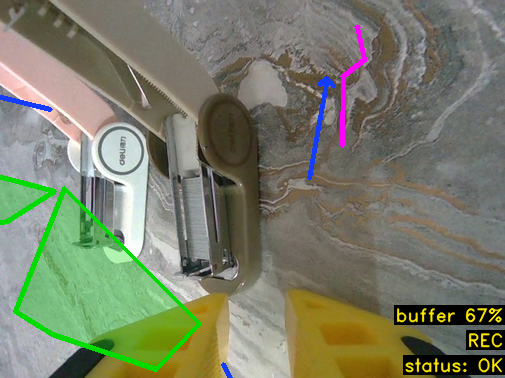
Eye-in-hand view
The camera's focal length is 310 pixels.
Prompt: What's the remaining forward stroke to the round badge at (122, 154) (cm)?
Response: 5.9

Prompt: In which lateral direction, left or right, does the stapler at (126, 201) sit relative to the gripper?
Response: left

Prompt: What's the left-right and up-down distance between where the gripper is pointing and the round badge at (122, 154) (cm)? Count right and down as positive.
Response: [-5.8, -2.9]

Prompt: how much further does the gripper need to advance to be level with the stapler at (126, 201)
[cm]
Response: 5.7

